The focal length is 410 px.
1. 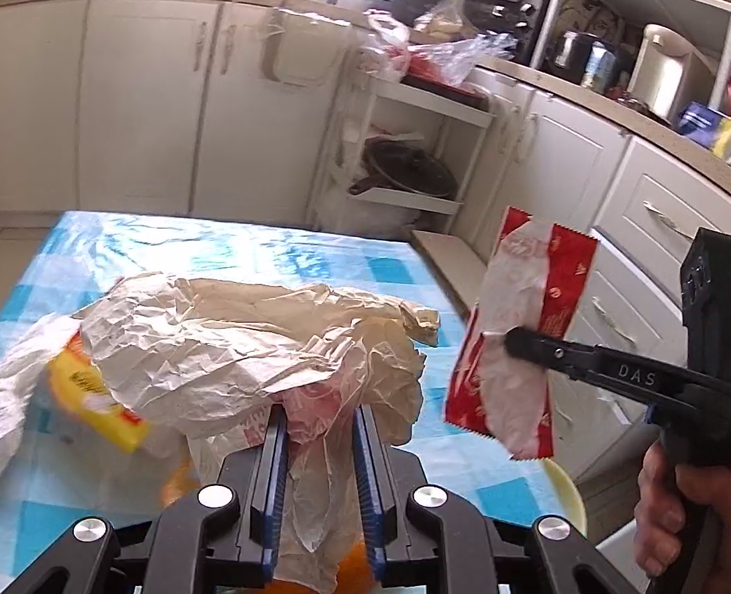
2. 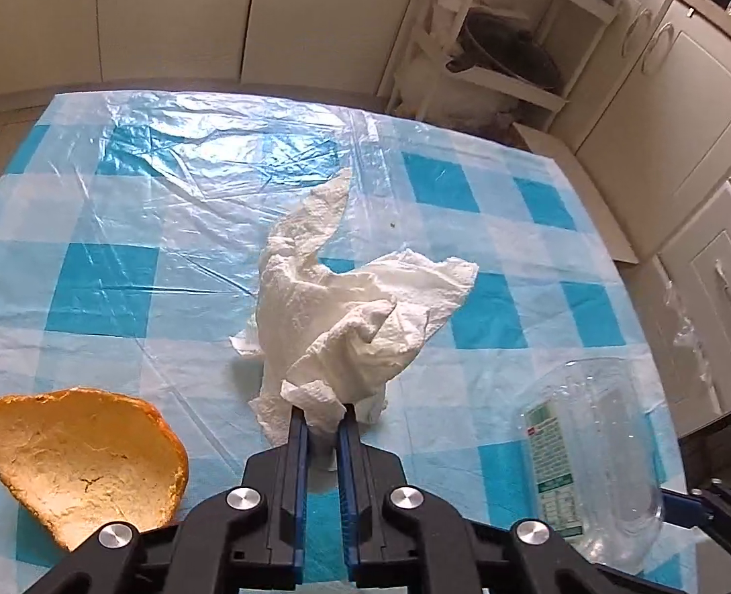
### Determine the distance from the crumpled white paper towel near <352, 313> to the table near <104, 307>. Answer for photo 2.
6 inches.

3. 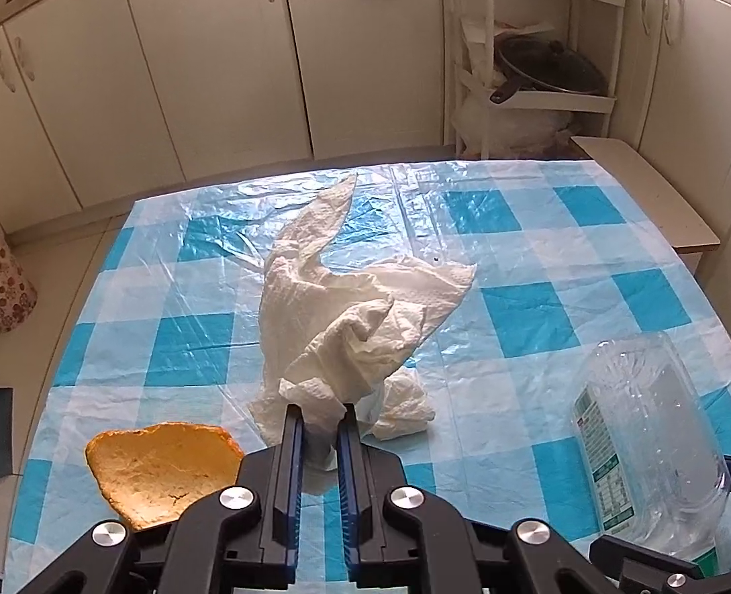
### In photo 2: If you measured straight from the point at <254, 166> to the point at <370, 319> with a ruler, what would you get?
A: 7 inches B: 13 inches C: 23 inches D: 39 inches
A

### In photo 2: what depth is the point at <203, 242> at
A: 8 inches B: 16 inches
A

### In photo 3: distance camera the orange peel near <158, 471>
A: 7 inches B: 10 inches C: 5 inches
A

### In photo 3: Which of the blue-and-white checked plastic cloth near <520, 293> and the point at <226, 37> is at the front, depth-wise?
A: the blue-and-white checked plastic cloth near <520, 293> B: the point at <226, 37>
A

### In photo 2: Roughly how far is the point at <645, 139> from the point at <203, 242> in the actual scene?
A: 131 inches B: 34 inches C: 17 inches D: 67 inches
B

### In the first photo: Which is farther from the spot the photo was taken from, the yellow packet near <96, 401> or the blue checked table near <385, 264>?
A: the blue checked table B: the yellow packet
A

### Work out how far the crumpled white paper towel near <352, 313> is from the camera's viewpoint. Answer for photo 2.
4 inches.

